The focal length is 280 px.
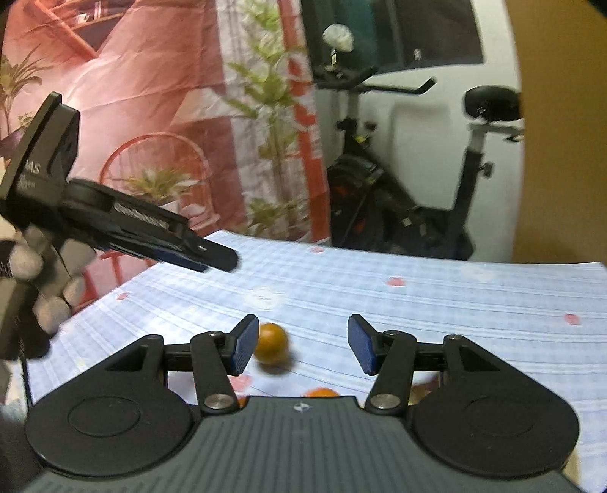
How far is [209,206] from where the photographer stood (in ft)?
3.109

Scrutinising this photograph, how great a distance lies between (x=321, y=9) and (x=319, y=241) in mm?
1495

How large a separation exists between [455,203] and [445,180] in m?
0.319

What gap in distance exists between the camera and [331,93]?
1.402 metres

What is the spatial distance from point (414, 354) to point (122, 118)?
37.60 inches

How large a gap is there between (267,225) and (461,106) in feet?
3.044

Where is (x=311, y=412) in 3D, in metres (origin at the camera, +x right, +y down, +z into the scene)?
(0.002, 0.034, 0.055)

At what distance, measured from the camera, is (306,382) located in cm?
24.1

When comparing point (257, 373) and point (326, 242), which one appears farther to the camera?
point (326, 242)

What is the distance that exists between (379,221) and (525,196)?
75.0 cm

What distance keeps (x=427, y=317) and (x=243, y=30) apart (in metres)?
1.078

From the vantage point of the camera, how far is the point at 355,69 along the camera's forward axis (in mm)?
1343

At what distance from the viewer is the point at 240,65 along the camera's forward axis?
839 mm

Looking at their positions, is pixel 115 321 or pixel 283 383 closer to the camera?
pixel 283 383

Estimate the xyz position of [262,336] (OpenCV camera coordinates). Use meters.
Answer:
(-0.034, 0.076, 0.251)

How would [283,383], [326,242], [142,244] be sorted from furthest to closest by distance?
[326,242] > [283,383] > [142,244]

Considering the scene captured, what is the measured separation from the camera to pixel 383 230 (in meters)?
1.143

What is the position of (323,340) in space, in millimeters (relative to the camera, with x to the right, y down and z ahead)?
(24, 93, 292)

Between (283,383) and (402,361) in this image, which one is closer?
(402,361)

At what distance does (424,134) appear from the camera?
3.580 ft

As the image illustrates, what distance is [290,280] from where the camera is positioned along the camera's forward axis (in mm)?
419

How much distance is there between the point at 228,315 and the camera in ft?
1.159

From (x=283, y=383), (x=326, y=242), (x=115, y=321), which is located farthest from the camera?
(x=326, y=242)
